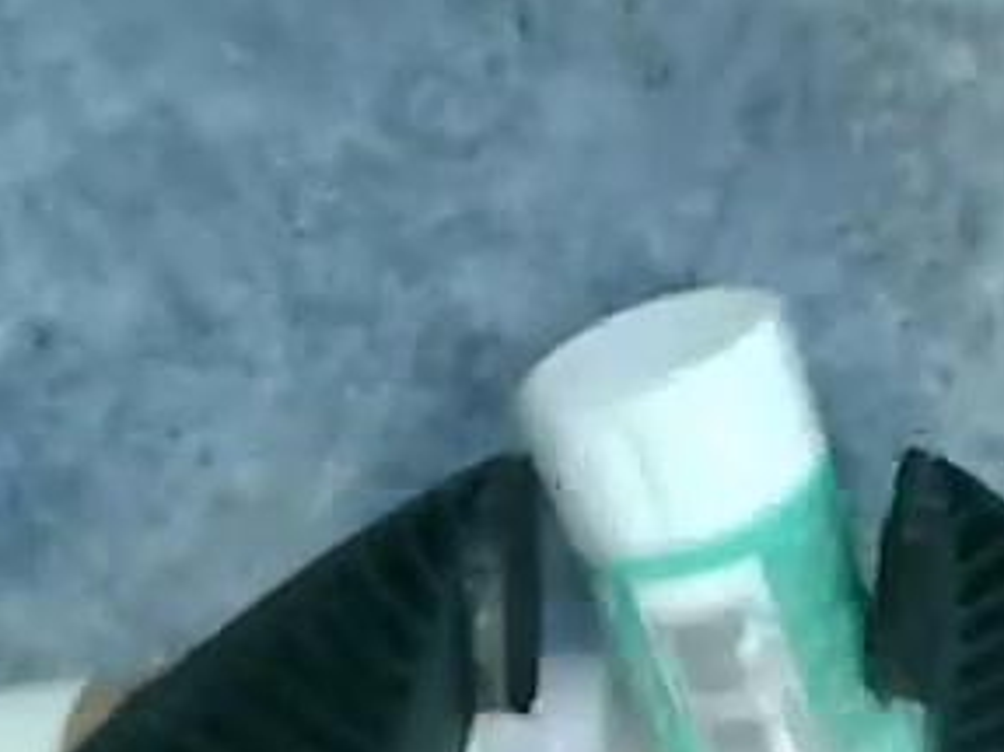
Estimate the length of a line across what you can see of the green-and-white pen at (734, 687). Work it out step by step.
True span ≈ 1.7 cm
Edge pixels: (647, 718), (862, 643)
Apparent span = √((862 - 647)² + (718 - 643)²) = 228 px
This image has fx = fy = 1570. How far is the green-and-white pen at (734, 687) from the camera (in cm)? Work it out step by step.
Depth = focal length · true span / apparent span = 1570 · 1.7 / 228 = 11.7 cm
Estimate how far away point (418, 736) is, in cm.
10.0
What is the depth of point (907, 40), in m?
0.12
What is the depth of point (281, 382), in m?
0.13
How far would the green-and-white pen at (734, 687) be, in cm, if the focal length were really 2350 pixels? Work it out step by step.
Depth = focal length · true span / apparent span = 2350 · 1.7 / 228 = 17.5 cm
